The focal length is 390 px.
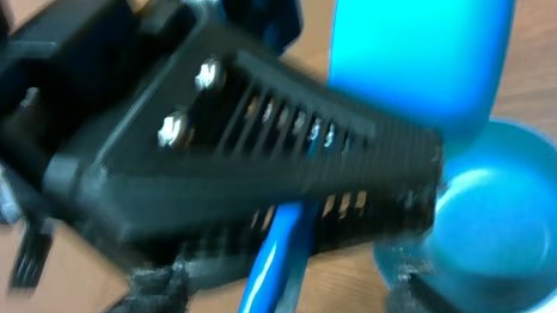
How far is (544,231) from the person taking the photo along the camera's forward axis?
308 mm

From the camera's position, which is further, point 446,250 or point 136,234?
point 446,250

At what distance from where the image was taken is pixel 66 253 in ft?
2.845

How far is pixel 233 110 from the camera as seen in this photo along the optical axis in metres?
0.105

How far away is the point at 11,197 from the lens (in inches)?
4.67

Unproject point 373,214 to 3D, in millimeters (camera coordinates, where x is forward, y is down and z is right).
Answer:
(107, 16, 26)

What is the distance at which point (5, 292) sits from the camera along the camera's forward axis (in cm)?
79.4

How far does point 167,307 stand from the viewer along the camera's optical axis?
7.9 centimetres

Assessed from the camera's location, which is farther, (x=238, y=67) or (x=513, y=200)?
(x=513, y=200)

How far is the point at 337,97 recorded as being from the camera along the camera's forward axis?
0.330 feet

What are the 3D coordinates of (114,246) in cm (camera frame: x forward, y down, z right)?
(10.6, 2.4, -4.4)

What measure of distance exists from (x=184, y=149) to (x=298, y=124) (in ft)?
0.097

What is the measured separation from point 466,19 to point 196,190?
0.079 m

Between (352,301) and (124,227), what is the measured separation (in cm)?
40.1

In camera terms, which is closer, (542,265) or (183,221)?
(183,221)

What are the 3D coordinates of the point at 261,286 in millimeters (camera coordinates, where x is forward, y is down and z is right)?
(84, 28, -4)

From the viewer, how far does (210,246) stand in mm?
111

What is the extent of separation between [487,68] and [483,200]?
0.294 meters

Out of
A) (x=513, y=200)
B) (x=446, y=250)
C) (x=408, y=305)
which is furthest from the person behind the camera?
(x=446, y=250)

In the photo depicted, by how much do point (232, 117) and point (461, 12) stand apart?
0.212ft

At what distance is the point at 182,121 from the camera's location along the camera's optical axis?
94mm

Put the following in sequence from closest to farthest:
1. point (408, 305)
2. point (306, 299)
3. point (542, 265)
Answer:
point (408, 305)
point (542, 265)
point (306, 299)

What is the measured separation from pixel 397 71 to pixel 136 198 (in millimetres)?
73
